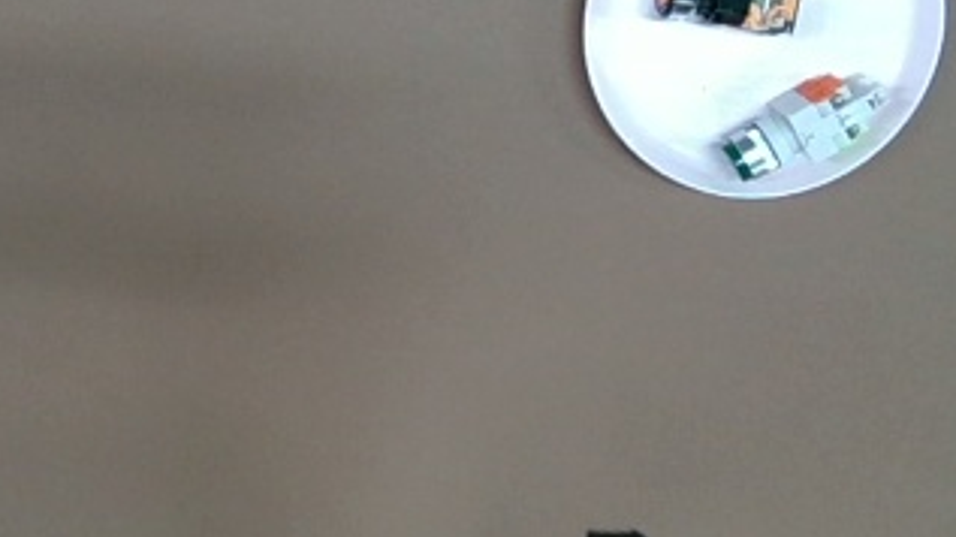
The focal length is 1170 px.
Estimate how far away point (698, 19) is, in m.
0.622
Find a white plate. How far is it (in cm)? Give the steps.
Pixel: (677, 82)
Opposite edges: (586, 22), (942, 22)
Size in pixels = 942 − 586 = 356 px
Actual size ≈ 18.4 cm
Distance = focal length × actual size ÷ size in pixels = 1170 × 18.4 ÷ 356 = 60.5 cm
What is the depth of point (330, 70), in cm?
64.5
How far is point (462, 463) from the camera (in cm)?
68.9
